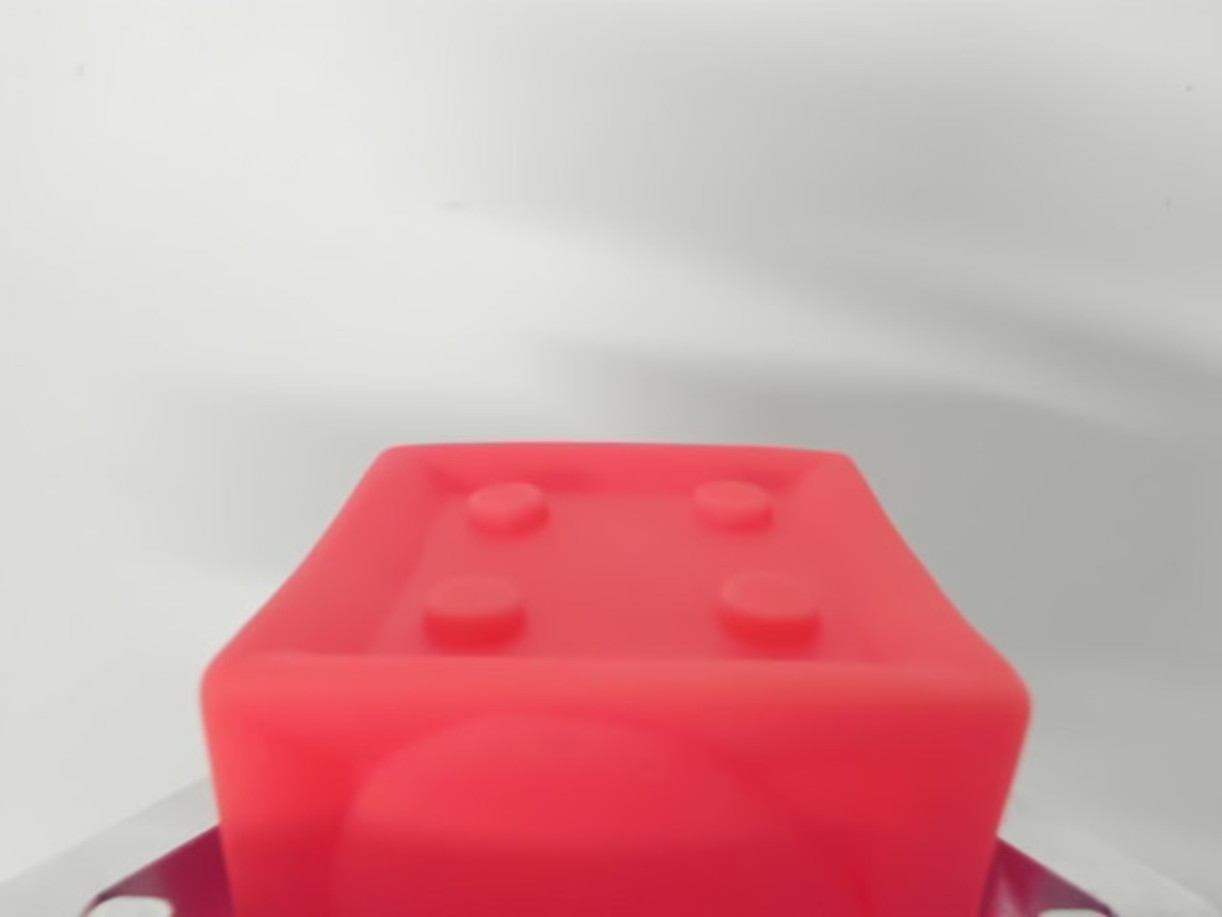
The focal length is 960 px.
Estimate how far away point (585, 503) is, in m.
0.097
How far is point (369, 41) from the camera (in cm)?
17.3
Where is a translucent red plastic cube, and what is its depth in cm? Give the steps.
Location: (558, 679)
Edge pixels: (207, 680), (1018, 680)
Apparent size = 1018 - 207 = 811 px
Real size ~ 5.7 cm
Distance from the camera = focal length * real size / apparent size = 960 * 5.7 / 811 = 6.7 cm
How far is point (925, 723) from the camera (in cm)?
6.9
